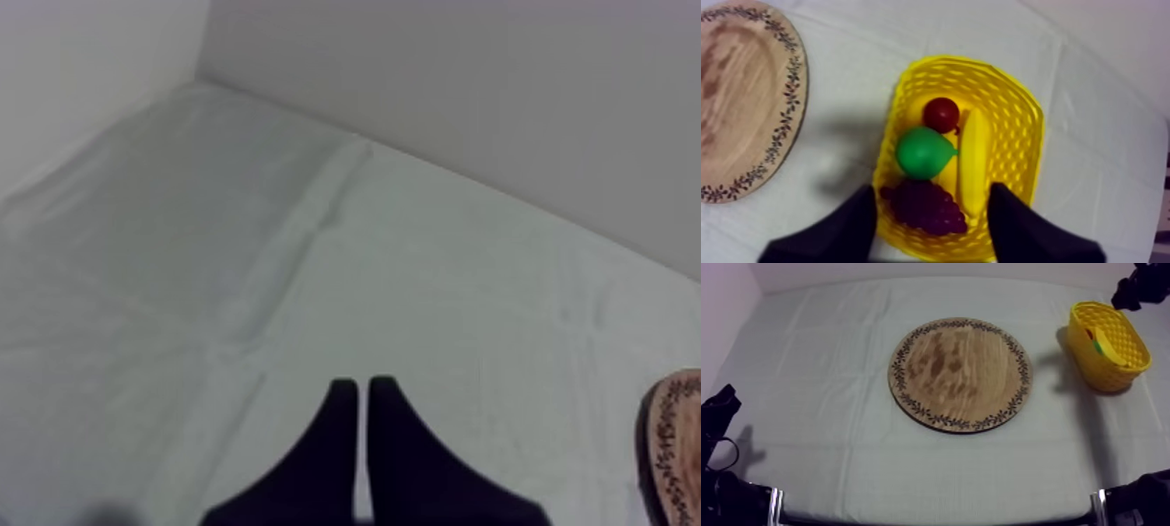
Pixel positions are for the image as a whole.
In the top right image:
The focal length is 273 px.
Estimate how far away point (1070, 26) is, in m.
0.456
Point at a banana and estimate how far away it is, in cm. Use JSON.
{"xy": [973, 157], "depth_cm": 35.3}
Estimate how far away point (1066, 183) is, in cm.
42.9
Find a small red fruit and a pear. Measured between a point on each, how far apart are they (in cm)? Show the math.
Small red fruit: pixel (942, 114), depth ≈ 33.4 cm
Pear: pixel (923, 153), depth ≈ 30.5 cm
Offset across the image ≈ 5.0 cm
Depth offset = 33.4 − 30.5 = 2.9 cm
Total distance = √(offset across the image² + depth offset²) = √(5.0² + 2.9²) = 5.8 cm
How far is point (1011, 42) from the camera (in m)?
0.428
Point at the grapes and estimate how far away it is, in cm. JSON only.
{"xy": [924, 207], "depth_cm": 30.3}
